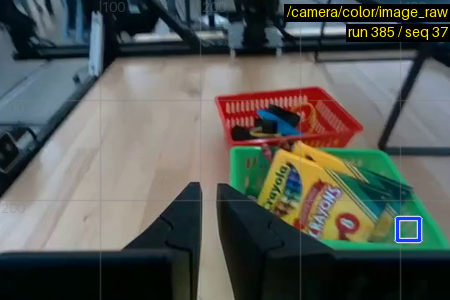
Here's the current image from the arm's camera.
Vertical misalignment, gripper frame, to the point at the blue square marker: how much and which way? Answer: down: 8.0 cm
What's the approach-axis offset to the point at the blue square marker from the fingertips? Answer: 8.3 cm
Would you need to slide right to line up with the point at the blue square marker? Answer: yes
